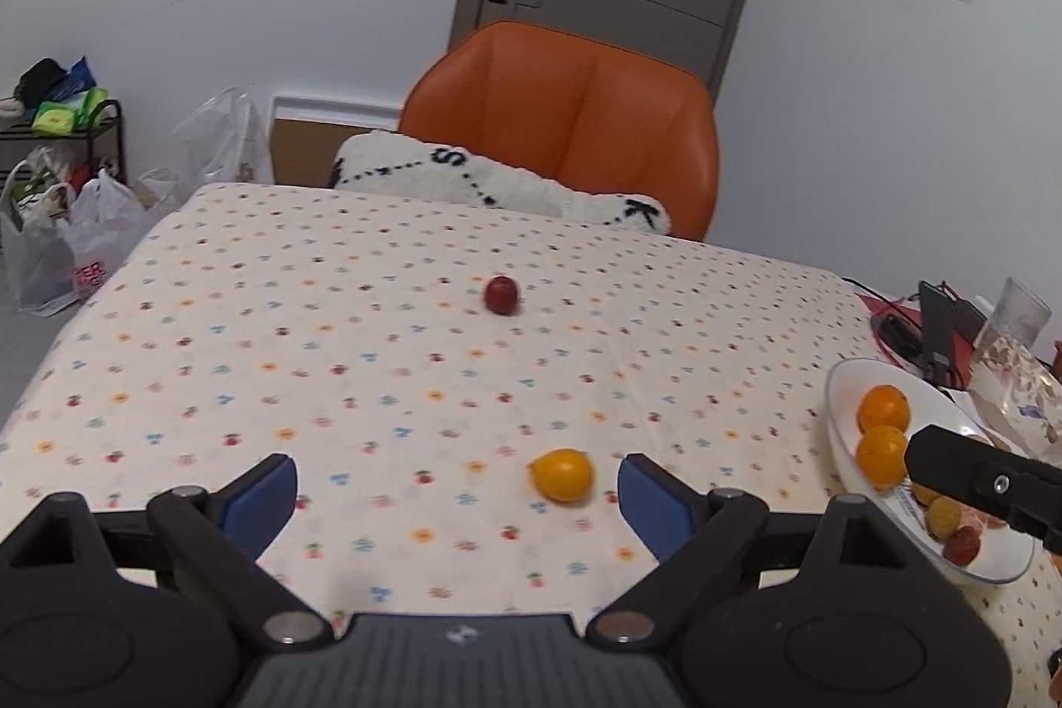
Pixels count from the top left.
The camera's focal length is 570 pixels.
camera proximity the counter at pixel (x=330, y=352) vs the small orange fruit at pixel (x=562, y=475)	small orange fruit
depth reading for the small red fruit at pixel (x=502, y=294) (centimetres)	35.9
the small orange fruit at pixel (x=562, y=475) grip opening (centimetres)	2.8
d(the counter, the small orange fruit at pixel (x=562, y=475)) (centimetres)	14.2
